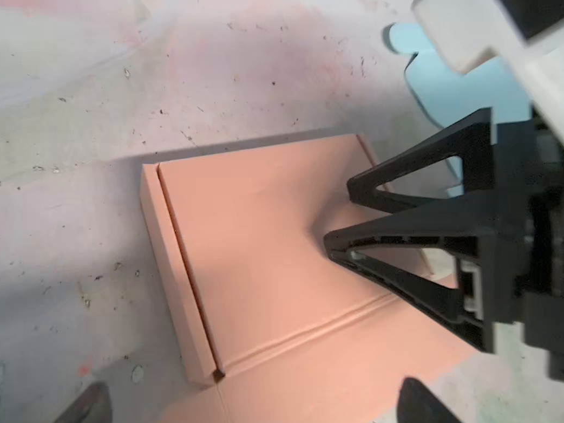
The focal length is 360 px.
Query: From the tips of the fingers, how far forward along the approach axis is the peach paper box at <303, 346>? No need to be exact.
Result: 0.06 metres.
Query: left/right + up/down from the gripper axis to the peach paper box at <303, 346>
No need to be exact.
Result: 0.03 metres right and 0.05 metres down.
